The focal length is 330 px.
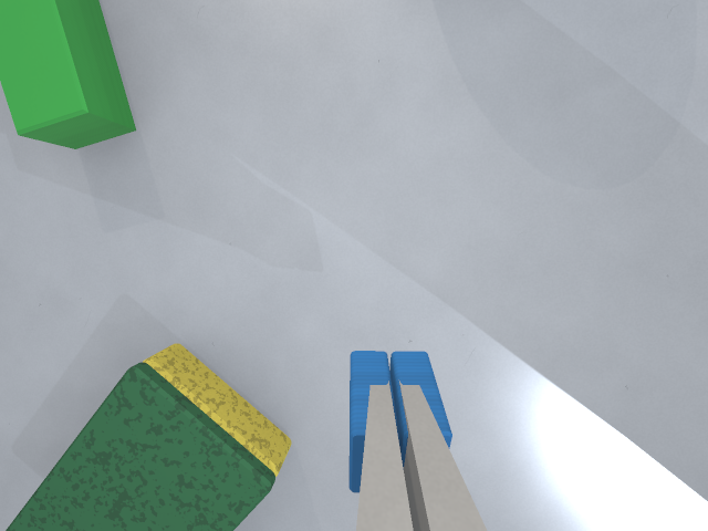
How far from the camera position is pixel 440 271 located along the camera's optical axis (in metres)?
0.120

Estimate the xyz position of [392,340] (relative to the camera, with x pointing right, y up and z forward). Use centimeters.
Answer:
(1.4, -2.8, 12.5)

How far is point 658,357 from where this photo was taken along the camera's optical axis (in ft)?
0.377

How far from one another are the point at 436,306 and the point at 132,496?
12.6 cm

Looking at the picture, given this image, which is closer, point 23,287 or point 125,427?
point 125,427

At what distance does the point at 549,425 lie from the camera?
122mm

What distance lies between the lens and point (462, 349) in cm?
12.2

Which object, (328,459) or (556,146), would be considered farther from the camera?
(328,459)

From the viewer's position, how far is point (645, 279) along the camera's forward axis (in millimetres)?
112

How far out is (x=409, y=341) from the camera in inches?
4.88

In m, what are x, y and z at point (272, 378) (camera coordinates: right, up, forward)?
(-0.033, -0.046, 0.132)

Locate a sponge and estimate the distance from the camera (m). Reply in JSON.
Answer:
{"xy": [162, 456], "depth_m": 0.112}

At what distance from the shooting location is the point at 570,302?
0.116 m

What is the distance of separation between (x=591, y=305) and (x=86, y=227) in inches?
7.65

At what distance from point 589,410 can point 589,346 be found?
2.4 cm

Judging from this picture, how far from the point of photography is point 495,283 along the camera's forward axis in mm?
118

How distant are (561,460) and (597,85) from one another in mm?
133

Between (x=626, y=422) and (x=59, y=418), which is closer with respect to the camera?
(x=626, y=422)

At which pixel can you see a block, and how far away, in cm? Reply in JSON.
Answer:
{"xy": [61, 72], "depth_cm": 10.3}
